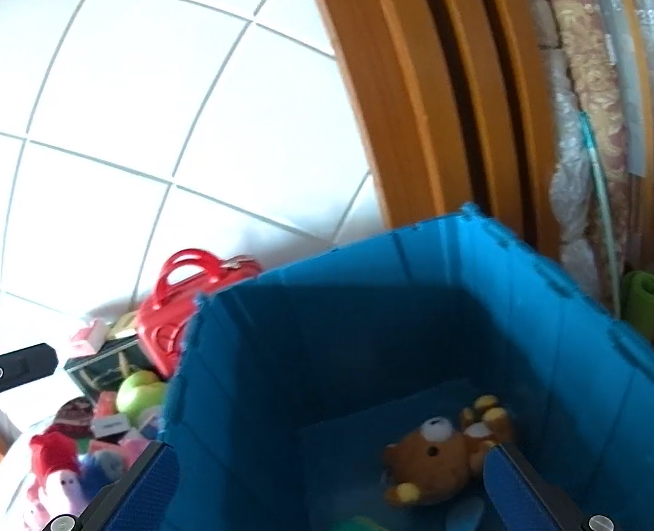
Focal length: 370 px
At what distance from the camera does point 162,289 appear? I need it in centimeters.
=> 71cm
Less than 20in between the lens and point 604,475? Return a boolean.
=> True
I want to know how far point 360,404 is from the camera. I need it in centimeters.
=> 61cm
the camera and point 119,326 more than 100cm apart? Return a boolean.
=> False
